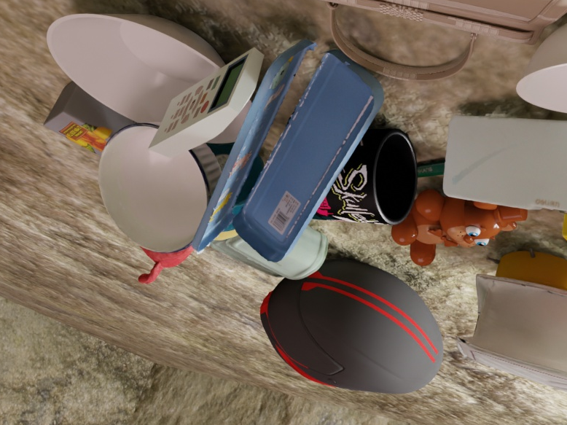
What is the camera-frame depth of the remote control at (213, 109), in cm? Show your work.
Edge pixels: (149, 146), (258, 78)
Actual span parallel to the image plane ~ 9.7 cm
Span in pixels = sqrt((258 - 149)**2 + (146 - 78)**2) = 128 px
Focal length ~ 670 px
Depth = focal length * actual span / span in pixels = 670 * 9.7 / 128 = 50.8 cm
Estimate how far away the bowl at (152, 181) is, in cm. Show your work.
Edge pixels: (202, 144), (160, 252)
Actual span parallel to the image plane ~ 10.5 cm
Span in pixels = sqrt((202 - 160)**2 + (252 - 144)**2) = 116 px
Depth = focal length * actual span / span in pixels = 670 * 10.5 / 116 = 60.6 cm
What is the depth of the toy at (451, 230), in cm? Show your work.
Edge pixels: (410, 252), (527, 211)
Actual span parallel to the image plane ~ 12.1 cm
Span in pixels = sqrt((527 - 410)**2 + (252 - 211)**2) = 124 px
Depth = focal length * actual span / span in pixels = 670 * 12.1 / 124 = 65.4 cm
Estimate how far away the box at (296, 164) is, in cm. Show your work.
Edge pixels: (345, 58), (237, 234)
Actual span parallel to the image plane ~ 16.2 cm
Span in pixels = sqrt((345 - 237)**2 + (234 - 58)**2) = 206 px
Depth = focal length * actual span / span in pixels = 670 * 16.2 / 206 = 52.7 cm
